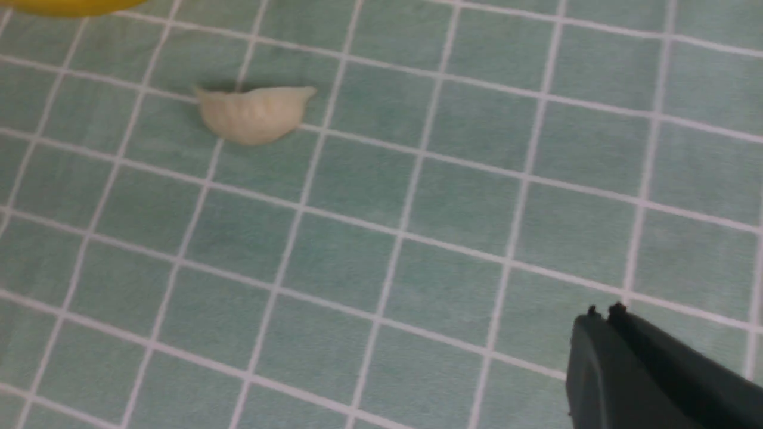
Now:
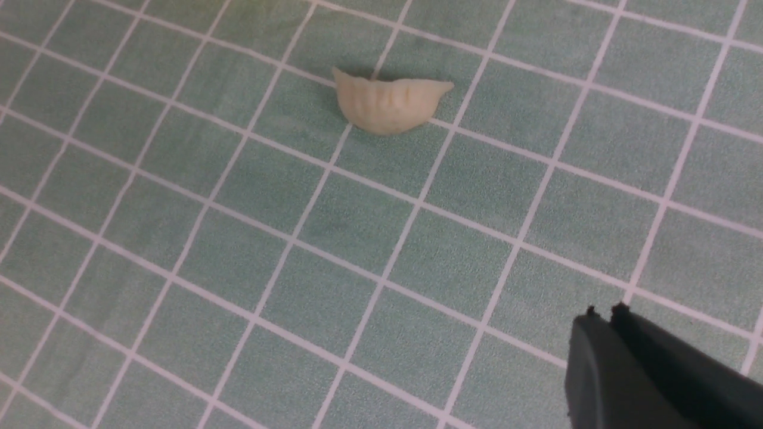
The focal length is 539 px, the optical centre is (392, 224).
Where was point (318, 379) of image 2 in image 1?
[225, 395]
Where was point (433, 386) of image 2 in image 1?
[338, 384]
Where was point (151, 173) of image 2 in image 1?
[26, 212]
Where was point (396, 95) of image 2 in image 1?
[255, 105]
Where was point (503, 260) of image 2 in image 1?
[389, 252]
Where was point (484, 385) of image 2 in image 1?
[383, 372]
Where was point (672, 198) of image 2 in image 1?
[532, 172]
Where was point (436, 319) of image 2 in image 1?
[331, 317]
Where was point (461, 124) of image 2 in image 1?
[331, 126]
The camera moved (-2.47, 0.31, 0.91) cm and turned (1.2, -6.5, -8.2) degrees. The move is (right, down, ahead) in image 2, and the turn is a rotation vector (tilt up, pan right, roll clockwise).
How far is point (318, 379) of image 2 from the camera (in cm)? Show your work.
In image 1: (225, 395)
Lens distortion: small
With the camera's turn undone = (225, 395) rotated by (-1.2, 6.5, 8.2) degrees = (266, 381)
Parallax in x = 266 − 318 = -52 px
Pixels from centre = 266 − 392 = -126 px
Depth = (focal length × move right − pixels from centre × move ahead) ÷ parallax = (539 × (-2.47) − (-126) × 0.91) ÷ (-52) = (-1331.33 − (-114.66)) ÷ (-52) = -1216.67 ÷ (-52) = 23.4 cm
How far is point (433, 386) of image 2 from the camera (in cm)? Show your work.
In image 1: (338, 384)
Lens distortion: small
With the camera's turn undone = (338, 384) rotated by (-1.2, 6.5, 8.2) degrees = (376, 390)
Parallax in x = 376 − 433 = -57 px
Pixels from centre = 376 − 392 = -16 px
Depth = (focal length × move right − pixels from centre × move ahead) ÷ parallax = (539 × (-2.47) − (-16) × 0.91) ÷ (-57) = (-1331.33 − (-14.56)) ÷ (-57) = -1316.77 ÷ (-57) = 23.1 cm
